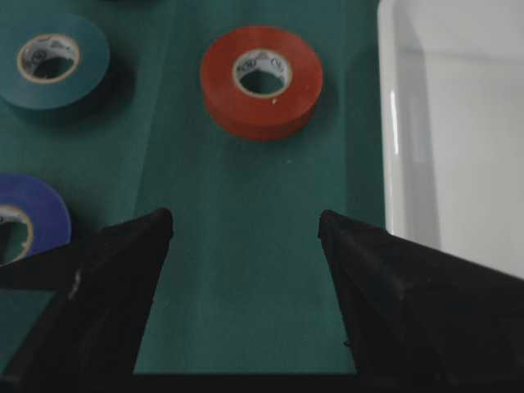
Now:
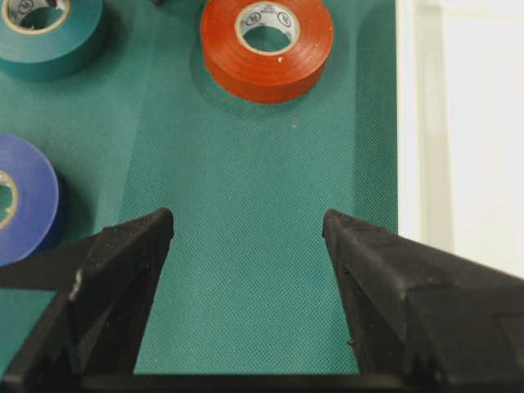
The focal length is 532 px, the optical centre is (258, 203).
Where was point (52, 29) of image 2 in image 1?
[63, 78]
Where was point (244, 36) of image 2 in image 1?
[241, 80]
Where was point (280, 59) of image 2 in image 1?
[274, 101]
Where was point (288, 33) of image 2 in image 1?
[281, 78]
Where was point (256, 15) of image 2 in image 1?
[252, 61]
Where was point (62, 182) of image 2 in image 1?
[74, 218]
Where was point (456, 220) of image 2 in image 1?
[444, 245]
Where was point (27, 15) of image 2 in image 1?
[40, 65]
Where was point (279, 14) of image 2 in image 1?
[273, 60]
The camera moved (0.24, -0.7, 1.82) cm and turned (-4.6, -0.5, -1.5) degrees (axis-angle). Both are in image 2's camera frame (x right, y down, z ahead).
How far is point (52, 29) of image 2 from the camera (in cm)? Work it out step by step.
Same point in image 1: (63, 78)
Lens distortion: small
Without the rotation = (63, 78) rotated by (4.6, 0.5, 1.5) degrees = (68, 27)
Parallax in x = 68 - 52 = 16 px
Pixels from centre = 68 - 258 = -190 px
Depth = (focal length × move right - pixels from centre × move ahead) / parallax = (532 × 0.24 - (-190) × 1.82) / 16 = (127.68 - (-345.8)) / 16 = 473.48 / 16 = 29.6 cm
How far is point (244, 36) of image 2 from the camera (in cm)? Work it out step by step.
Same point in image 1: (241, 80)
Lens distortion: small
Without the rotation = (241, 80) rotated by (4.6, 0.5, 1.5) degrees = (249, 34)
Parallax in x = 249 - 244 = 5 px, too small to triangulate
Depth ≈ 31.3 cm
